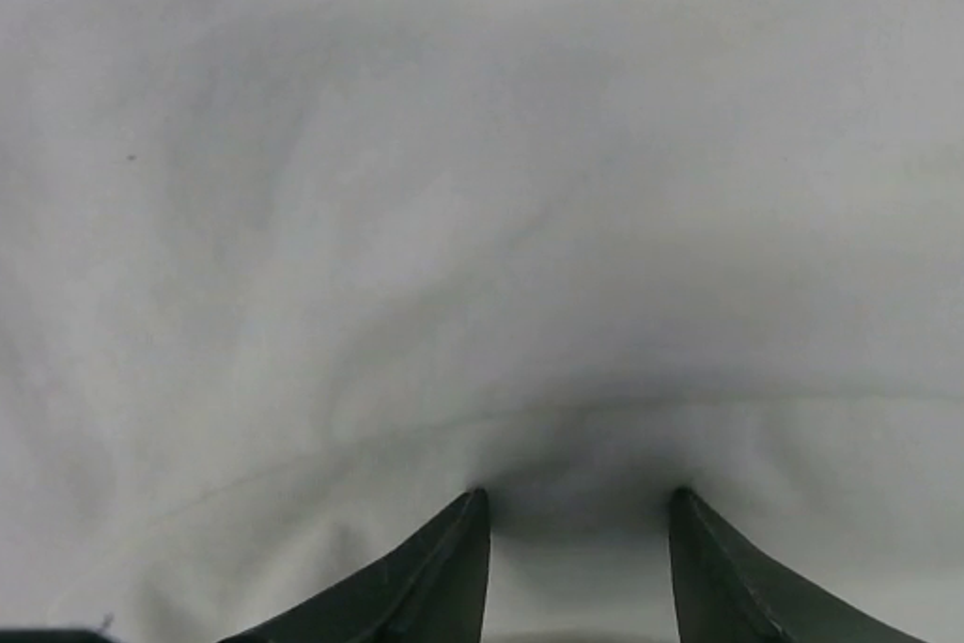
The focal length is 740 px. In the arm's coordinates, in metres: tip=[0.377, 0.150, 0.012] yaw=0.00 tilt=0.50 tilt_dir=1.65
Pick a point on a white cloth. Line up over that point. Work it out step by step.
White cloth: at (346, 241)
Going straight down, the gripper lands at: (578, 505)
Gap right in the picture ≈ -0.040 m
Gap up in the picture ≈ 0.053 m
Picture right, in the arm's axes = (cos(yaw), sin(yaw)) = (cos(0.00), sin(0.00)) = (1.000, 0.000)
Picture up, in the arm's axes = (-sin(yaw), cos(yaw)) = (0.000, 1.000)
Move = gap right * picture right + gap up * picture up = -0.040 * (1.000, 0.000) + 0.053 * (0.000, 1.000) = (-0.040, 0.053) m
Goal = tip + move = (0.377, 0.150) + (-0.040, 0.053) = (0.337, 0.203) m
Length of the move = sqrt((-0.040)^2 + 0.053^2) = 0.066 m
Lined up to begin with (within 0.02 m)? 0.066 >= 0.02, so no
